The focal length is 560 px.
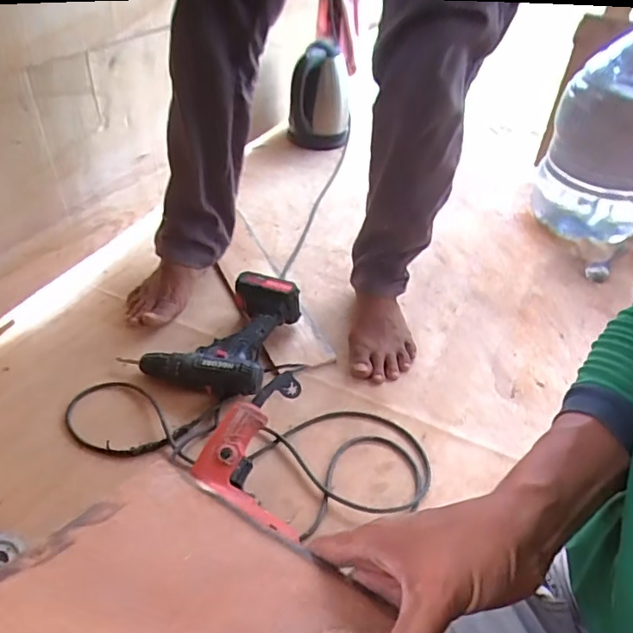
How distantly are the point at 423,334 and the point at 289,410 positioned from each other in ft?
0.928

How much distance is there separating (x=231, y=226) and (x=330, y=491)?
0.494 meters

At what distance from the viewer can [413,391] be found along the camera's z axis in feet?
2.819

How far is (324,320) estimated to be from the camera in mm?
969

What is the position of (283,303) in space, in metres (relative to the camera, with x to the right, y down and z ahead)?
(-0.051, -0.019, 0.870)

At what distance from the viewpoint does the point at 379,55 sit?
2.028 feet

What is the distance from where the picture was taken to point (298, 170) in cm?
127.7

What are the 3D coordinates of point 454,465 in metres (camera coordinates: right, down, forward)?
(0.191, 0.205, 0.775)

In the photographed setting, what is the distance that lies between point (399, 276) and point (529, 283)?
32.3cm

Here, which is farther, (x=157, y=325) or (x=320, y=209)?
(x=320, y=209)

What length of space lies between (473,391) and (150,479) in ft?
2.029

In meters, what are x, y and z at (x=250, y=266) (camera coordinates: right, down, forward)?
(-0.119, -0.091, 1.017)

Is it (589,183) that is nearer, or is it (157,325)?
(157,325)

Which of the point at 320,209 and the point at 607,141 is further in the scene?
the point at 320,209

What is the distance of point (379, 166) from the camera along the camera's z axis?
2.491ft

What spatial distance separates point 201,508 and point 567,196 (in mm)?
1354

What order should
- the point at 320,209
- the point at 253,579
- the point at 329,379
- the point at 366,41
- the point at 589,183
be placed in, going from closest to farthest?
the point at 253,579, the point at 329,379, the point at 589,183, the point at 320,209, the point at 366,41

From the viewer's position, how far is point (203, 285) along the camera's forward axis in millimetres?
1037

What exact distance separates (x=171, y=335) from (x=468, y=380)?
475 millimetres

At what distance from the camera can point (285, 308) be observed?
2.881 feet

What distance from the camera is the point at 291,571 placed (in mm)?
342

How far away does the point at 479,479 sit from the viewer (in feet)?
2.486

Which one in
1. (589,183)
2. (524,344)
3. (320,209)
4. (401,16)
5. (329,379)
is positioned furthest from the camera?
(320,209)
